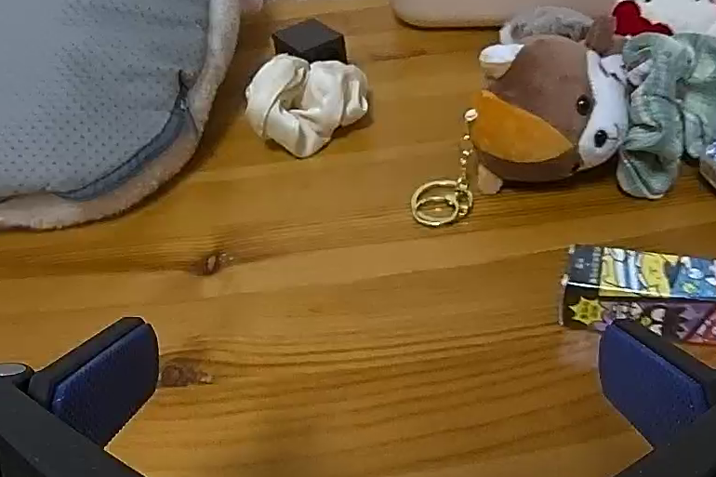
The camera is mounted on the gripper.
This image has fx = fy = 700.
<question>How wide is the cream scrunchie at (301, 102), for grasping purposes?
[A] 0.045 m
[B] 0.066 m</question>
<answer>[B] 0.066 m</answer>
<question>what is distance between the cream scrunchie at (301, 102) and the small dark cube box at (307, 31)
[A] 0.045 m
[B] 0.076 m</question>
<answer>[B] 0.076 m</answer>
<question>I want the one farther from the camera, the small dark cube box at (307, 31) or the large grey plush pillow at (28, 44).
[A] the large grey plush pillow
[B] the small dark cube box</question>
<answer>[B] the small dark cube box</answer>
